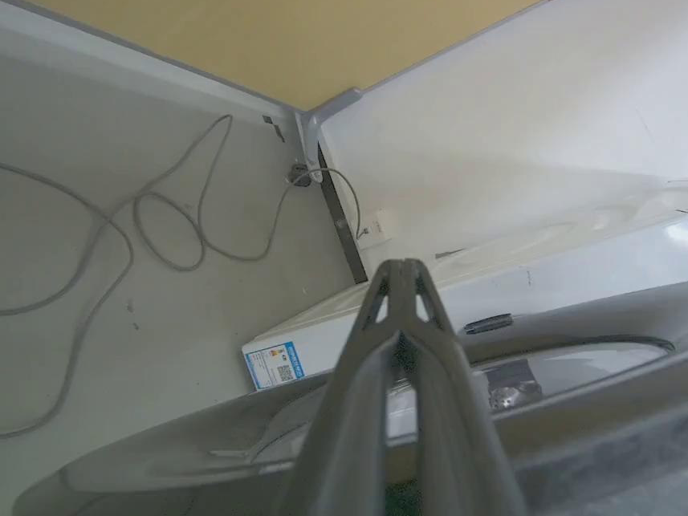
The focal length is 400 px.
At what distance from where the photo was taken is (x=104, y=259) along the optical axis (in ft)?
2.09

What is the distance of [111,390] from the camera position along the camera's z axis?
0.58 m

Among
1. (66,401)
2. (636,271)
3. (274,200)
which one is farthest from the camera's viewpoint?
(274,200)

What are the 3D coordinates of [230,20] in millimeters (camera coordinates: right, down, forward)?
(-190, -399, 678)

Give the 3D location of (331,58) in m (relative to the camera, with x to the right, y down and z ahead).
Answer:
(-0.029, -0.426, 0.838)

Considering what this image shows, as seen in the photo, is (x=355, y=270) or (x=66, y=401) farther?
(x=355, y=270)

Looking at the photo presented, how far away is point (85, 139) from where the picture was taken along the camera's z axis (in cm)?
66.6

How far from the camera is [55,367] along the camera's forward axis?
0.54 m

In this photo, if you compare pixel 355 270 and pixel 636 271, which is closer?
pixel 636 271

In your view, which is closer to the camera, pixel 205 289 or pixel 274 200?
pixel 205 289

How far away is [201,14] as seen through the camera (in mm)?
654

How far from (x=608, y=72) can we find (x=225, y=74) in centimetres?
85.8

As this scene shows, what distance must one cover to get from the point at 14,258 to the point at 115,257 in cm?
12.4

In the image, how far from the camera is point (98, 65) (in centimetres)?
72.0

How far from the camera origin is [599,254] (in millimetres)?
433

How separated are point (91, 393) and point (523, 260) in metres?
0.60

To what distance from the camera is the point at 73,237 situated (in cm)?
60.9

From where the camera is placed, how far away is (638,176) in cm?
82.5

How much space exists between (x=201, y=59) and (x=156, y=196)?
271 millimetres

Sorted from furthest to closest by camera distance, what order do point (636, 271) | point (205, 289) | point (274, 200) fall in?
1. point (274, 200)
2. point (205, 289)
3. point (636, 271)

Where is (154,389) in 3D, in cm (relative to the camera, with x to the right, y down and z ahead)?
(-27.7, 19.4, 63.0)

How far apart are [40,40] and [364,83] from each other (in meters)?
0.61

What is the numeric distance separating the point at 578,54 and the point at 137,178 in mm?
981
